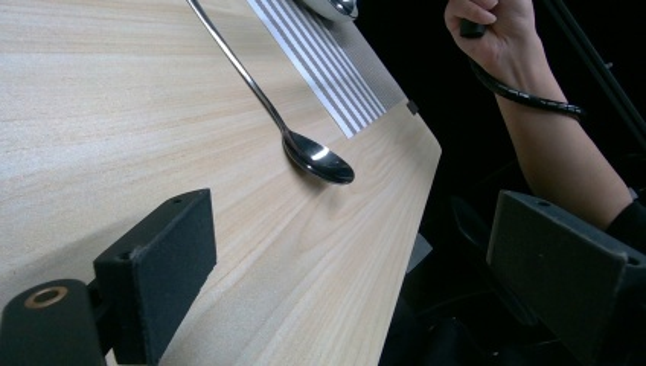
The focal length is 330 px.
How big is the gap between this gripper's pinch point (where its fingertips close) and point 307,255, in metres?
0.06

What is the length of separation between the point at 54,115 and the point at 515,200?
146mm

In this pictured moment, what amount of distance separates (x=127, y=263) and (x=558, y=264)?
90 millimetres

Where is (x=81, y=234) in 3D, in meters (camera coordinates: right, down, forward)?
(-0.072, 0.015, 0.098)

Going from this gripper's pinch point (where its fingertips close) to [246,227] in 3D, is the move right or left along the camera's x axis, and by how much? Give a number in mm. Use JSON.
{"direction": "left", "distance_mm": 44}

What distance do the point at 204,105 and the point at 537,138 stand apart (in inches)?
14.28

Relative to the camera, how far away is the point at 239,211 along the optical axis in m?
0.15

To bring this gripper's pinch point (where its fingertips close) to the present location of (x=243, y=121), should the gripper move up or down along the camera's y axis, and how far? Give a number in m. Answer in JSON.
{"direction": "up", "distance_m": 0.042}

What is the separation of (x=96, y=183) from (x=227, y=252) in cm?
5.2

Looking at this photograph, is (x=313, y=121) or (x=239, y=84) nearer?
(x=239, y=84)

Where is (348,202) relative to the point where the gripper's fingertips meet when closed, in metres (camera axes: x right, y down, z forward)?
(0.007, 0.005, 0.110)

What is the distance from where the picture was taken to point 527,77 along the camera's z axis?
34.3 cm

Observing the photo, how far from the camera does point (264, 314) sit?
130mm

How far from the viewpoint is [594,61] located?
1071mm

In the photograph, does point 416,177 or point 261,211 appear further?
point 416,177

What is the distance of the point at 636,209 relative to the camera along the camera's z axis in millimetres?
371

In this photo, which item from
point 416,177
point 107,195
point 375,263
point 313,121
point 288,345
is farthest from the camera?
point 416,177

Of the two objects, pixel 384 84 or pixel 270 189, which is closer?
pixel 270 189

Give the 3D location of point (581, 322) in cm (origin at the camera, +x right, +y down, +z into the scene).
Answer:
(5.5, 3.0, 7.0)

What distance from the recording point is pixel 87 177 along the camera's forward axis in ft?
0.35

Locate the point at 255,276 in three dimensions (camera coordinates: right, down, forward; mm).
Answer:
(-28, 39, 136)

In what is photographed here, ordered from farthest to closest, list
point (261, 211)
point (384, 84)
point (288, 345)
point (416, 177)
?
point (384, 84) → point (416, 177) → point (261, 211) → point (288, 345)

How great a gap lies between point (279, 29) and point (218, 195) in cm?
20.0

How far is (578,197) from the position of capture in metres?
0.38

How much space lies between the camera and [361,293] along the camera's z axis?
0.600ft

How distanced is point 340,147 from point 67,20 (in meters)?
0.18

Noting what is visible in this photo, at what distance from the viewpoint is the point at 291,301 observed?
144mm
